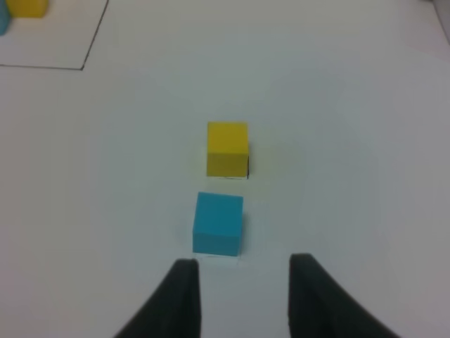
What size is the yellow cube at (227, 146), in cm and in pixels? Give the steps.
Real size ≈ 5.4 cm
Edges: (227, 176), (228, 122)
Size in pixels = sqrt((228 - 227)^2 + (176 - 122)^2) = 54 px
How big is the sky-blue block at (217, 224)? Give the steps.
Real size ≈ 5.2 cm
Edges: (215, 253), (221, 194)
Size in pixels = sqrt((221 - 215)^2 + (253 - 194)^2) = 59 px
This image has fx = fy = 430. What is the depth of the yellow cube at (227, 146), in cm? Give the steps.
Depth = focal length * real size / size in pixels = 430 * 5.4 / 54 = 43.0 cm
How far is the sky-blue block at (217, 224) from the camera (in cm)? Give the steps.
Depth = focal length * real size / size in pixels = 430 * 5.2 / 59 = 37.9 cm
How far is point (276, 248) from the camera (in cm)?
39.3
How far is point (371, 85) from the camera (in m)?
0.546
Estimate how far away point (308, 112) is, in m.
0.507
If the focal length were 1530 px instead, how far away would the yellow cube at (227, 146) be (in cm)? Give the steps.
Depth = focal length * real size / size in pixels = 1530 * 5.4 / 54 = 153.0 cm
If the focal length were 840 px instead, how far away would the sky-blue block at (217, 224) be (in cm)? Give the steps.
Depth = focal length * real size / size in pixels = 840 * 5.2 / 59 = 74.0 cm
